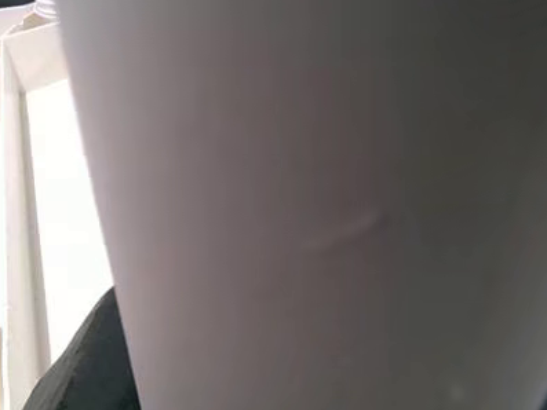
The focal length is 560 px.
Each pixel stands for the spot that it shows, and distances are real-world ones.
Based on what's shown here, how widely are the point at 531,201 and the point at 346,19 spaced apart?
0.022 meters

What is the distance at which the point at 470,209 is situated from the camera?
0.046 m

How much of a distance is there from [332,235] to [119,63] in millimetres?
23

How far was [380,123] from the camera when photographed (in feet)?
0.139

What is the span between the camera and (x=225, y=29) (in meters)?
0.042

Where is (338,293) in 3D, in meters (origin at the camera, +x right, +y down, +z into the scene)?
(0.006, 0.008, 0.050)

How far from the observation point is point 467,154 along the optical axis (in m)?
0.044

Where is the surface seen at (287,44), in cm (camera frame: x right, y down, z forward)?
(0.1, -1.2, 4.1)

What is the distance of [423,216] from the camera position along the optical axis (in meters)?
0.046

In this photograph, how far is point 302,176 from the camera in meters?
0.045

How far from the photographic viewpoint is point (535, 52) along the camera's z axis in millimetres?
40

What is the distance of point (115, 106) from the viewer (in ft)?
0.162

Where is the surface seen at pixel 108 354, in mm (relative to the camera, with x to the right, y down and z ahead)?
(-19, 17, 62)

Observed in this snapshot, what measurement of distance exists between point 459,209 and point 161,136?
26 millimetres

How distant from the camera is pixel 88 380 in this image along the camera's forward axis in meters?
0.059

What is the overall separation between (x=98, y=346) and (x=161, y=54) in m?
0.036
